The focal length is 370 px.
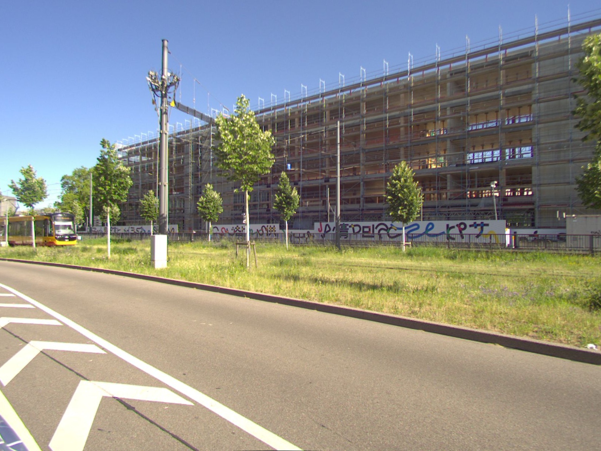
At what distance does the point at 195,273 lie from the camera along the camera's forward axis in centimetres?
1183

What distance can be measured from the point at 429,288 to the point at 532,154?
36.1m

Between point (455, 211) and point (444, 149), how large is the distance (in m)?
9.37

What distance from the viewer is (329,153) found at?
1985 inches

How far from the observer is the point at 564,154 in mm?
37328

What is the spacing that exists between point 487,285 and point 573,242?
28037 mm

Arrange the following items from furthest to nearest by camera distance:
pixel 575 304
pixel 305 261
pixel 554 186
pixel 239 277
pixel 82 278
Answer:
pixel 554 186 > pixel 305 261 > pixel 82 278 > pixel 239 277 > pixel 575 304

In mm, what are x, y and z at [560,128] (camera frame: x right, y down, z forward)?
(25101, -9117, 37634)

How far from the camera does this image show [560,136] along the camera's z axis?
37.6 m

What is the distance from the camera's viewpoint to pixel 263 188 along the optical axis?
193 ft

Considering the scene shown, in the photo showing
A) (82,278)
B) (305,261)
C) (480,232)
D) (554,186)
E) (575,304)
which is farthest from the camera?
(554,186)

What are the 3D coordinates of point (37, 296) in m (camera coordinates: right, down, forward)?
(-6.16, 1.61, 8.47)

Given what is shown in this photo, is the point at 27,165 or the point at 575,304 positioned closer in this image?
the point at 575,304

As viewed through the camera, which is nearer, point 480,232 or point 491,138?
point 480,232

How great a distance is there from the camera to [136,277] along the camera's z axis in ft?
38.2

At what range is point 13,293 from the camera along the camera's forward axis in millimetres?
8844

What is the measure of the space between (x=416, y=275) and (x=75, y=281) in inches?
451

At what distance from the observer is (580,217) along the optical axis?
3168cm

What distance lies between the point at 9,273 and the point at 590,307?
1793cm

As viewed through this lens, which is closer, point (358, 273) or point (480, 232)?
point (358, 273)

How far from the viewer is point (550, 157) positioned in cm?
3795

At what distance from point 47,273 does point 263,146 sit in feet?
30.8

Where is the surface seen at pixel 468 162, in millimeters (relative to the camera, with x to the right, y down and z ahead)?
(18076, -6615, 41496)
